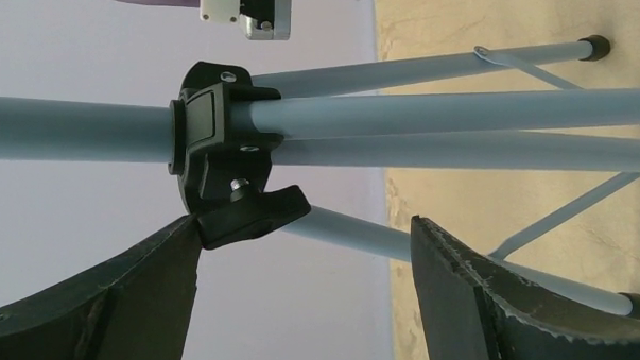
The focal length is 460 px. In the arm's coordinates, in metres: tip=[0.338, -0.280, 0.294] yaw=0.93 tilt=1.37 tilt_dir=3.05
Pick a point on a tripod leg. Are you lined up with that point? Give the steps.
Tripod leg: at (384, 74)
Where the gripper would land, going straight down: (306, 225)
Gap right in the image ≈ -0.047 m (measured parallel to the ground, though from here the point appears right of the landing spot)
Gap up in the image ≈ 0.071 m
Image right, in the arm's axes = (cos(yaw), sin(yaw)) = (cos(0.93), sin(0.93)) = (0.598, 0.802)
Image up, in the arm's axes = (-sin(yaw), cos(yaw)) = (-0.802, 0.598)
Move = gap right · image right + gap up · image up = -0.047 · (0.598, 0.802) + 0.071 · (-0.802, 0.598) = (-0.085, 0.005) m
Target = tip + move = (0.338, -0.280) + (-0.085, 0.005) = (0.253, -0.275) m
Length of the move = √((-0.085)² + 0.005²) = 0.085 m
Lined up (within 0.02 m)? 0.085 ≥ 0.02, so no
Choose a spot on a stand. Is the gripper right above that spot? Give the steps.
Stand: at (238, 127)
Where the gripper would land, going straight down: (306, 225)
Gap right in the image ≈ 0.010 m (measured parallel to the ground, though from here the point appears left of the landing spot)
Gap up in the image ≈ 0.029 m
Image right, in the arm's axes = (cos(yaw), sin(yaw)) = (cos(0.93), sin(0.93)) = (0.598, 0.802)
Image up, in the arm's axes = (-sin(yaw), cos(yaw)) = (-0.802, 0.598)
Move = gap right · image right + gap up · image up = 0.010 · (0.598, 0.802) + 0.029 · (-0.802, 0.598) = (-0.017, 0.025) m
Target = tip + move = (0.338, -0.280) + (-0.017, 0.025) = (0.321, -0.255) m
Length of the move = √((-0.017)² + 0.025²) = 0.030 m
Lined up (within 0.02 m)? 0.030 ≥ 0.02, so no
